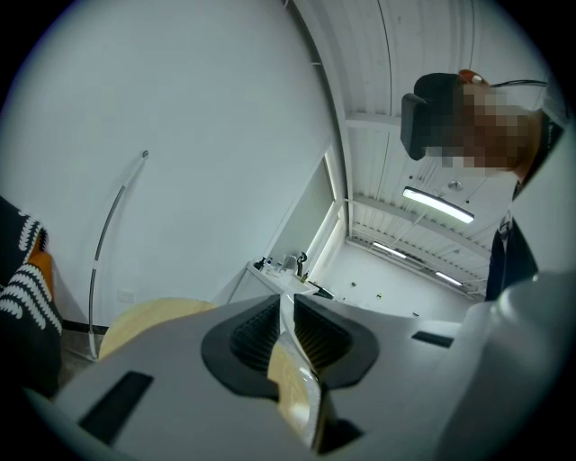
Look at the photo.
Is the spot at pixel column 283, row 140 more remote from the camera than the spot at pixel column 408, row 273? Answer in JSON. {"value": false}
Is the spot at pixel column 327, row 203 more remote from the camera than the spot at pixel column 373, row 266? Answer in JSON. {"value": false}
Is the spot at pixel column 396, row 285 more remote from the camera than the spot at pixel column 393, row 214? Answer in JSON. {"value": true}
